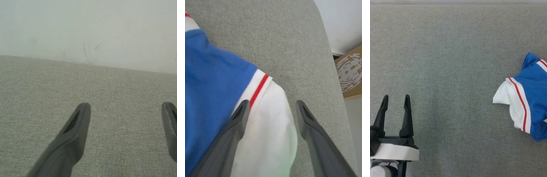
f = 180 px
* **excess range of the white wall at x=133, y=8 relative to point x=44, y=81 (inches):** 4.3
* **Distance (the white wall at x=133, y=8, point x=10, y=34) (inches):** 13.3
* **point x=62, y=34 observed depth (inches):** 20.3
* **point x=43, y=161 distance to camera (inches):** 2.9
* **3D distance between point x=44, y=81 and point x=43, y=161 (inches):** 10.4
